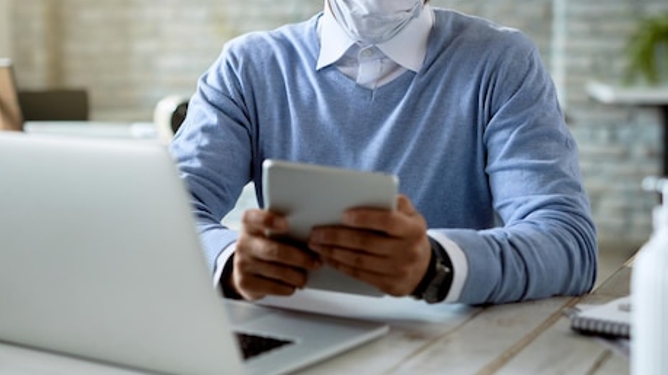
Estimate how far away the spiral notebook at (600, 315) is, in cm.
121.8
